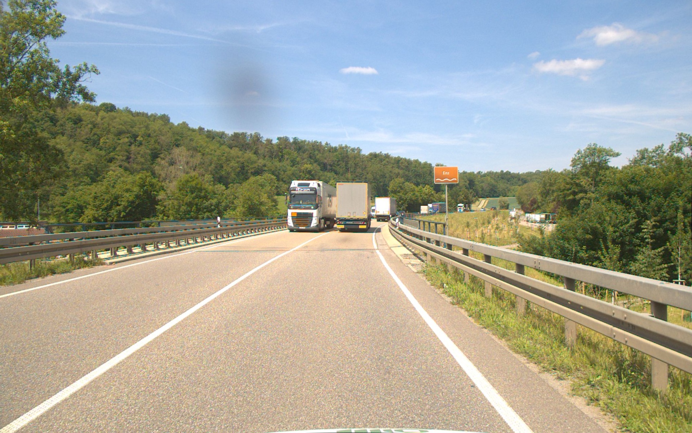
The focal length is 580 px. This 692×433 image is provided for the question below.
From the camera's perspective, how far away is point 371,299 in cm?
1049

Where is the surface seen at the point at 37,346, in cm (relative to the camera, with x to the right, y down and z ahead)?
(-353, 143, 654)

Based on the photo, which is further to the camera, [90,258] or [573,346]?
[90,258]

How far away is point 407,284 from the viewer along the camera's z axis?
41.4 ft

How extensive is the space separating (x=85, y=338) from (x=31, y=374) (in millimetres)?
1635

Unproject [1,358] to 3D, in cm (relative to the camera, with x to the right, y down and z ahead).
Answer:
(-365, 144, 606)

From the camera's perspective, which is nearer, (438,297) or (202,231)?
(438,297)

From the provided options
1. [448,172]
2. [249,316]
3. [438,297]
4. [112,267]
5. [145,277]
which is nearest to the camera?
[249,316]

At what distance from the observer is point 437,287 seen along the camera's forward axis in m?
12.5

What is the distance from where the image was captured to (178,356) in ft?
20.2

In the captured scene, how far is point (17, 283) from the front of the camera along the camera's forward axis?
12153 millimetres

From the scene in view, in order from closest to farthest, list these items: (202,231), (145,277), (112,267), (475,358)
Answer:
(475,358), (145,277), (112,267), (202,231)

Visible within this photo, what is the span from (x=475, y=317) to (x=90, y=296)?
673 cm

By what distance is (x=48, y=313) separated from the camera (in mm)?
8582

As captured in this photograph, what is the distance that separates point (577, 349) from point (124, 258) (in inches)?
581

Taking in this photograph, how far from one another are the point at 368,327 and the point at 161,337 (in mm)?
2641

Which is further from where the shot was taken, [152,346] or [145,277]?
[145,277]

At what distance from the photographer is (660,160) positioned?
4962 cm

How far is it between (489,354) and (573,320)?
4.44 ft

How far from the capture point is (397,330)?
7696mm

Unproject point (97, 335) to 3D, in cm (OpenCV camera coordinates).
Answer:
(-311, 143, 714)

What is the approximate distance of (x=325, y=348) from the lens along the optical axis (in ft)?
21.5

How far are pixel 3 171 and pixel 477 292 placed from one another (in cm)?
3596
